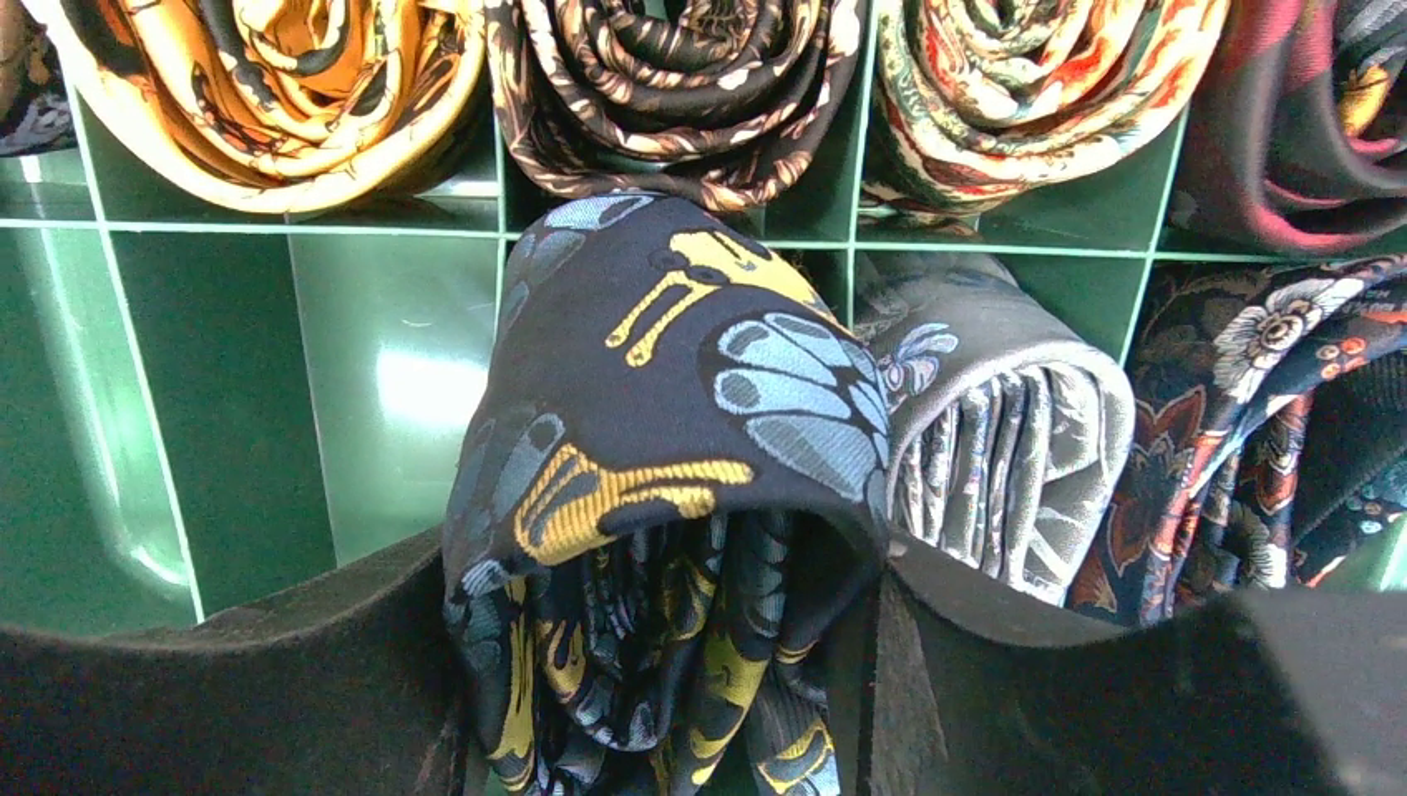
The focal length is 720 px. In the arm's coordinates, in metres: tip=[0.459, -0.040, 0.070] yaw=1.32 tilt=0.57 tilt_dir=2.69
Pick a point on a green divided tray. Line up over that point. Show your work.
Green divided tray: pixel (246, 352)
Where the gripper would land: (666, 490)
Error right in the image ≈ -0.087 m
Error up in the image ≈ 0.027 m
Image right, in the arm's axes = (cos(yaw), sin(yaw)) = (cos(1.32), sin(1.32)) = (0.248, 0.969)
Image up, in the arm's axes = (-sin(yaw), cos(yaw)) = (-0.969, 0.248)
Move = error right × image right + error up × image up = -0.087 × (0.248, 0.969) + 0.027 × (-0.969, 0.248) = (-0.048, -0.078) m
Goal = tip + move = (0.459, -0.040) + (-0.048, -0.078) = (0.411, -0.118) m
Length of the move = √((-0.048)² + (-0.078)²) = 0.092 m
Lined up before the move (within 0.02 m)? 0.092 ≥ 0.02, so no
